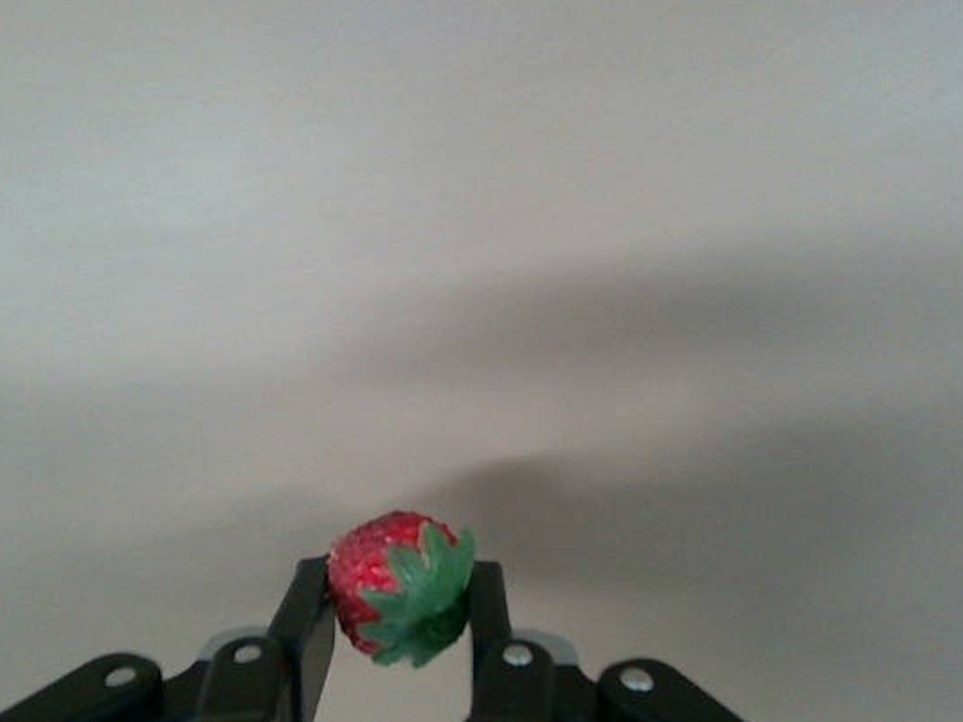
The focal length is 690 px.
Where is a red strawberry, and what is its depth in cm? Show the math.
Position in the image: (399, 569)
Edges: (387, 664), (407, 513)
Apparent size = sqrt((407 - 387)**2 + (664 - 513)**2) = 152 px
Real size ~ 3.2 cm
Distance from the camera = focal length * real size / apparent size = 690 * 3.2 / 152 = 14.5 cm
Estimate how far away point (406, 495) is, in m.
0.22
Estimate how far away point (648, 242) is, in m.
0.20
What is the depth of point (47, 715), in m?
0.10
